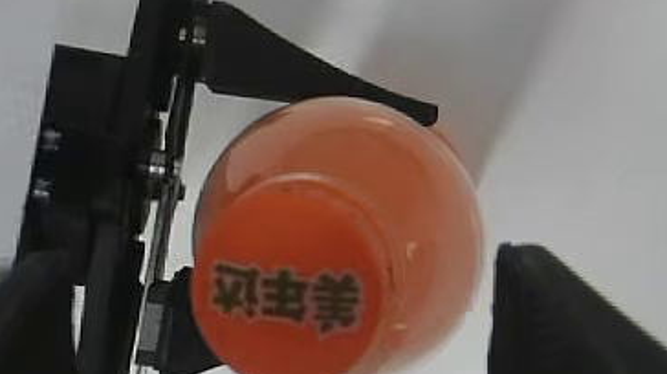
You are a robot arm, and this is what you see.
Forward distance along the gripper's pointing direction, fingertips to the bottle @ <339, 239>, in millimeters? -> 10 mm
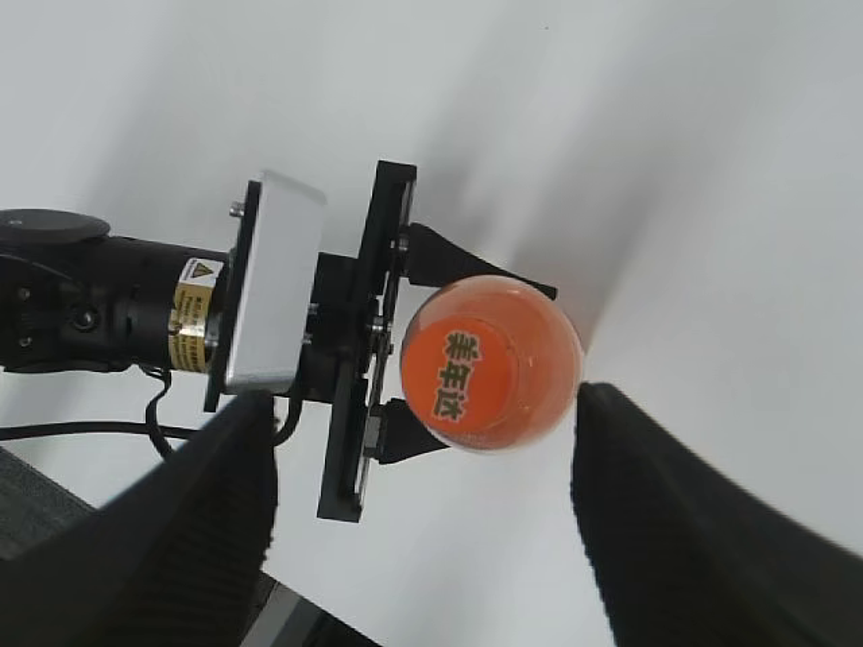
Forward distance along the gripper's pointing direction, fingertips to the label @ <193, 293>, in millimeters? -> 155 mm
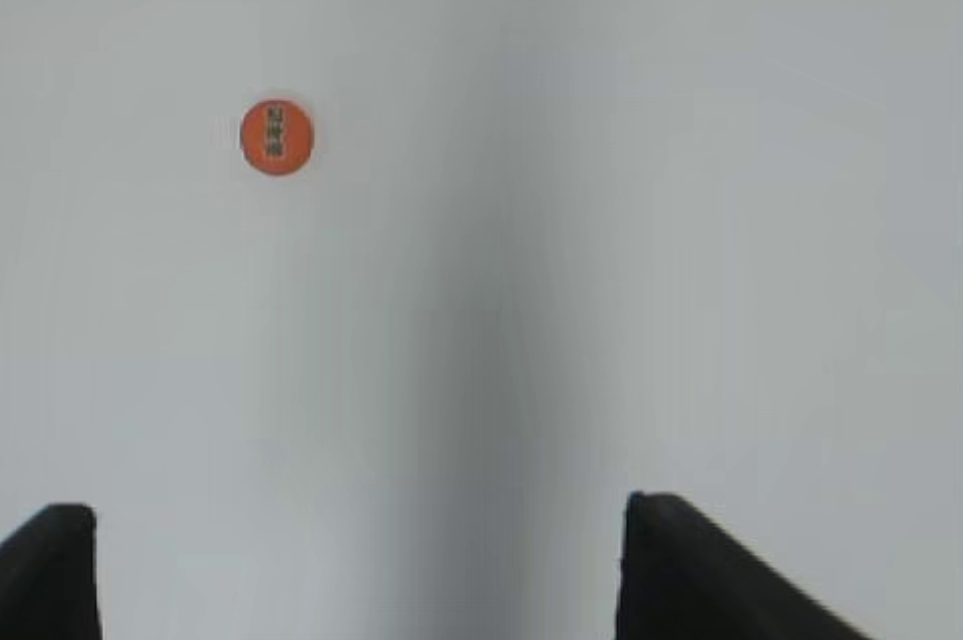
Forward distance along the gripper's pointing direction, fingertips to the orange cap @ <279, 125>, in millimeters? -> 321 mm
